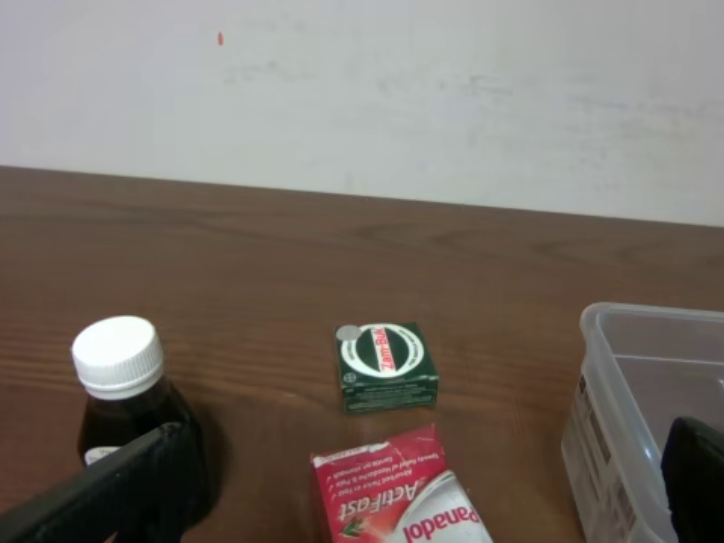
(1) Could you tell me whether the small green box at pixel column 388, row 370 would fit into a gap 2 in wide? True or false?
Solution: False
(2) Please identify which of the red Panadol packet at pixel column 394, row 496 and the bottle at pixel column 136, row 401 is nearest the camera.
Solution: The bottle
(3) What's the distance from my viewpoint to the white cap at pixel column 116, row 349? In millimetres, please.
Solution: 191 mm
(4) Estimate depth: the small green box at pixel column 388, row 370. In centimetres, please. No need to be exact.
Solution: 32 cm
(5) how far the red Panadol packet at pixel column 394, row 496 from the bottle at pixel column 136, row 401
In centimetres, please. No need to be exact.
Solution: 12 cm
